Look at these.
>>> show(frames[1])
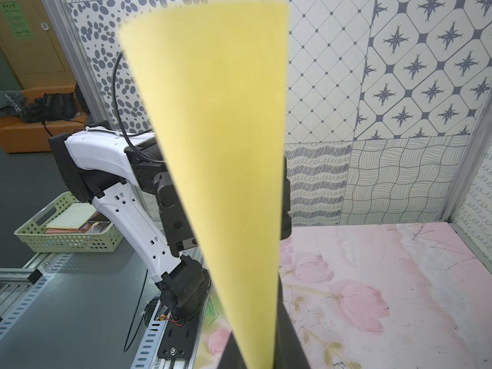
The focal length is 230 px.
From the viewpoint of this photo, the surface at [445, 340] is 18 in away.
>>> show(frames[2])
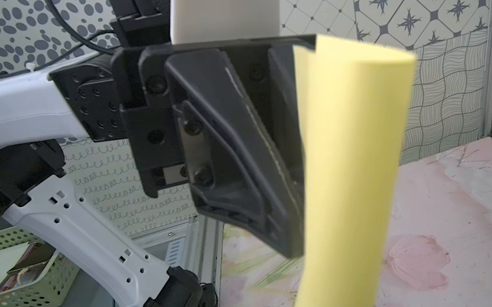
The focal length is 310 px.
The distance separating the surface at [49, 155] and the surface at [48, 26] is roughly 12 in.
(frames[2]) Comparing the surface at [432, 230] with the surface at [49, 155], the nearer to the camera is the surface at [49, 155].
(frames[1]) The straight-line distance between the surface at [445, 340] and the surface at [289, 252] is 15 in.
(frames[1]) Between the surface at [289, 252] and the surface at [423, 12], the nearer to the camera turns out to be the surface at [423, 12].
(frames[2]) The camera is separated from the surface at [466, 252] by 19 in.
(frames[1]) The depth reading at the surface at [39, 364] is 20 in.
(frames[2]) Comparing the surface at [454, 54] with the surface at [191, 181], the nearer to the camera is the surface at [191, 181].
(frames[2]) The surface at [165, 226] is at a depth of 33 in.
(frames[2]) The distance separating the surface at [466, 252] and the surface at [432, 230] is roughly 3 in.
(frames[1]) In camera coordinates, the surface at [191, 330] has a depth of 21 in.
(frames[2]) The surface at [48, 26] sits 24 in from the camera.
